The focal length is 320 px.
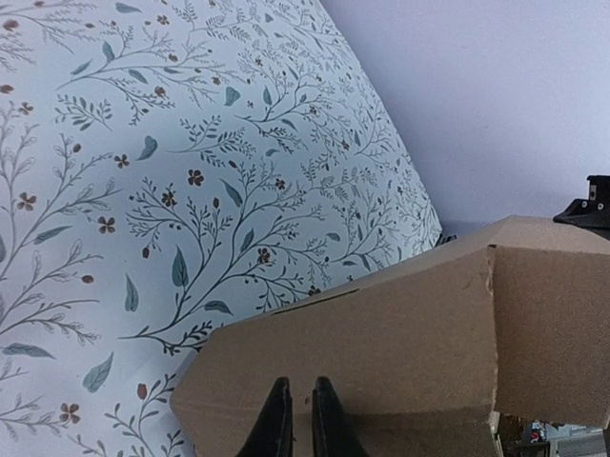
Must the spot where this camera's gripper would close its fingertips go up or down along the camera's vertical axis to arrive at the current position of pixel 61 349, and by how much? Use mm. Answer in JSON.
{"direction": "down", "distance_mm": 27}

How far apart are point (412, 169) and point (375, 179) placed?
0.655ft

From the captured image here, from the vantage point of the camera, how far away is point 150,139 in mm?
251

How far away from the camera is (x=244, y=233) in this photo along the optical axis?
29.5 centimetres

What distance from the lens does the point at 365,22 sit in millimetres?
683

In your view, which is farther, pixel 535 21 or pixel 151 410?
pixel 535 21

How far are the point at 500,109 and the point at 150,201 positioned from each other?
2.292ft

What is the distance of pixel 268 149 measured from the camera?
0.357 meters

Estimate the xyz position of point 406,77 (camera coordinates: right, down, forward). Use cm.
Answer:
(24.4, -34.1, 68.1)

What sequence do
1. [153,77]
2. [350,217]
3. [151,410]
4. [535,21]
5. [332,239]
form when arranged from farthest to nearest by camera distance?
[535,21] → [350,217] → [332,239] → [153,77] → [151,410]

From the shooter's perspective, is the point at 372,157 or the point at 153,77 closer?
the point at 153,77

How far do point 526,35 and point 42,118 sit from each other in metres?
0.809

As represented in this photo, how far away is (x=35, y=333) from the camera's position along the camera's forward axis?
0.480 ft

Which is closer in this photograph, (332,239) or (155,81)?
(155,81)

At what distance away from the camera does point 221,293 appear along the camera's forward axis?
10.17 inches

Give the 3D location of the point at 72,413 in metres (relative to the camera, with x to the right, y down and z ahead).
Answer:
(-0.144, 0.119, 0.145)

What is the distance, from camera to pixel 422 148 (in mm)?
719

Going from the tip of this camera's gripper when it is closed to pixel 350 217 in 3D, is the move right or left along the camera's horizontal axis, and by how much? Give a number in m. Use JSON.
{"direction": "right", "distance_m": 0.064}

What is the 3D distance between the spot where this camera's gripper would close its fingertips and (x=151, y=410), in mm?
158

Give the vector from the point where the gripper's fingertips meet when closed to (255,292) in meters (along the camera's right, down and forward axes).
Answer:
(-0.041, 0.009, 0.191)

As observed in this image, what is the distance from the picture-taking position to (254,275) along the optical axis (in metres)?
0.289

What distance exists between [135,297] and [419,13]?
77.3 centimetres

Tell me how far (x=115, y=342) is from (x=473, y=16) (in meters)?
0.816

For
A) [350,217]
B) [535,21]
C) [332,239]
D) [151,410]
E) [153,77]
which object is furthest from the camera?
[535,21]

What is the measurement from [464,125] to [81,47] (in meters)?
0.714

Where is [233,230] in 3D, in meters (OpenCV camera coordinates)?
(-0.061, 0.007, 0.289)

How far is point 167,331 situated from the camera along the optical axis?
8.43 inches
